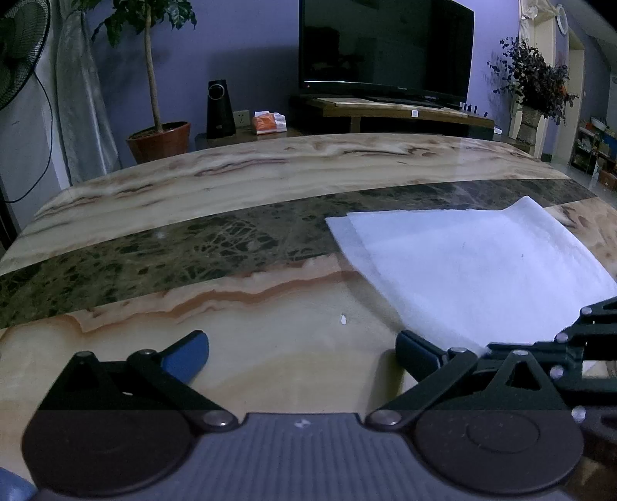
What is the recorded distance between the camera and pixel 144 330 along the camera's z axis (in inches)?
6.45

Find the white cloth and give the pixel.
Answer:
(475, 269)

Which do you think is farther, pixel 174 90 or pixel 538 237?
pixel 174 90

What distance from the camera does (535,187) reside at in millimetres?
401

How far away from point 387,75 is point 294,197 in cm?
123.5

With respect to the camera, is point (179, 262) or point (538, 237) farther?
point (538, 237)

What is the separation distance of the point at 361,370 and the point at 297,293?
0.070 meters

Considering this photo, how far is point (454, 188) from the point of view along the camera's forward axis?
1.143 ft

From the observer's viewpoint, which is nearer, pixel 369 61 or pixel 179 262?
pixel 179 262

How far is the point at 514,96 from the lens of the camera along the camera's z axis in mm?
1610

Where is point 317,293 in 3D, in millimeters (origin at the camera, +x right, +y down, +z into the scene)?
(10, 19, 193)

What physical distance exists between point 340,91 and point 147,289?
1274 mm

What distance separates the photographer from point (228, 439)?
5.1cm

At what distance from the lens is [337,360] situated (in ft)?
0.494

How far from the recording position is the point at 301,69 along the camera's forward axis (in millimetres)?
988

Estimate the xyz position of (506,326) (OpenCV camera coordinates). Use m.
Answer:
(0.144, 0.043, 0.162)

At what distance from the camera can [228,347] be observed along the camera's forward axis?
157mm

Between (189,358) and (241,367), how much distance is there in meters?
0.032
